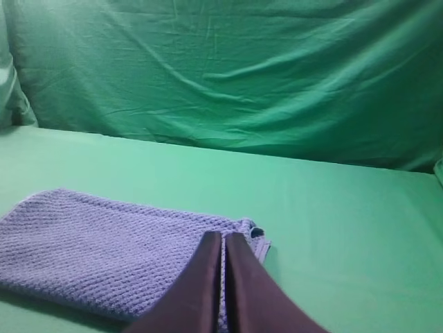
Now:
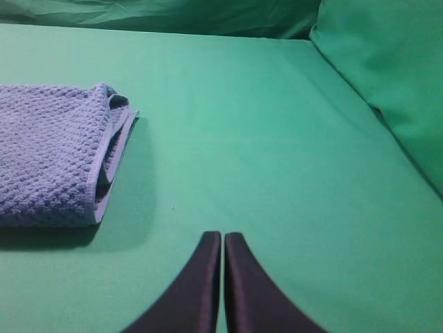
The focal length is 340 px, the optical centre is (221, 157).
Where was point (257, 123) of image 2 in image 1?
[375, 267]
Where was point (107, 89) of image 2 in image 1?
[250, 223]
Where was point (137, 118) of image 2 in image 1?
[269, 247]
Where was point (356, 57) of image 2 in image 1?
out of view
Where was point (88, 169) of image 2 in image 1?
hidden
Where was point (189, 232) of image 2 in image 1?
out of view
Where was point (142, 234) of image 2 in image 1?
out of view
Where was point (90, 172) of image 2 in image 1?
hidden
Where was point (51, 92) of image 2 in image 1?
[210, 221]
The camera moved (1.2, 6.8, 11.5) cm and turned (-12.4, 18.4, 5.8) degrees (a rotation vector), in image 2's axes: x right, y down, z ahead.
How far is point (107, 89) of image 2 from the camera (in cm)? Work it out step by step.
In image 1: (250, 223)
Lens distortion: small
Without the rotation = (250, 223) rotated by (12.4, -18.4, -5.8) degrees = (142, 151)
Disparity in y = 151 − 89 = 62 px
Pixels from centre = 151 − 157 = -6 px
Depth = (focal length × move down − pixels from centre × move ahead) / disparity = (340 × 6.8 − (-6) × 11.5) / 62 = (2312 − (-69)) / 62 = 2381 / 62 = 38.4 cm
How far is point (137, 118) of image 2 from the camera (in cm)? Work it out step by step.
In image 1: (269, 247)
Lens distortion: small
Without the rotation = (269, 247) rotated by (12.4, -18.4, -5.8) degrees = (164, 171)
Disparity in y = 171 − 118 = 53 px
Pixels from centre = 171 − 157 = 14 px
Depth = (focal length × move down − pixels from centre × move ahead) / disparity = (340 × 6.8 − 14 × 11.5) / 53 = (2312 − 161) / 53 = 2151 / 53 = 40.6 cm
